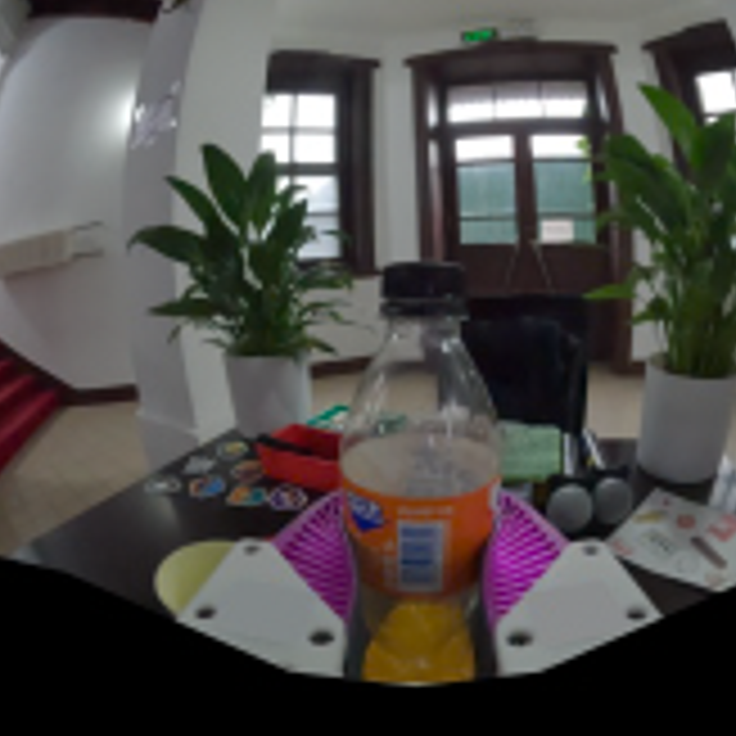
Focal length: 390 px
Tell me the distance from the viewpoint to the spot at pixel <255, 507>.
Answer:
about 1.6 feet
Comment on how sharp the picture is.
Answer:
Slightly blurry, low resolution
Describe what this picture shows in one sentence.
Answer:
A gripper with purple ribbed fingers is around a plastic bottle with an orange label at a dark table, with potted plants, a black chair and dark-framed doors and windows beyond.
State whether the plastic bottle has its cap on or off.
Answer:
The bottle has its cap on.
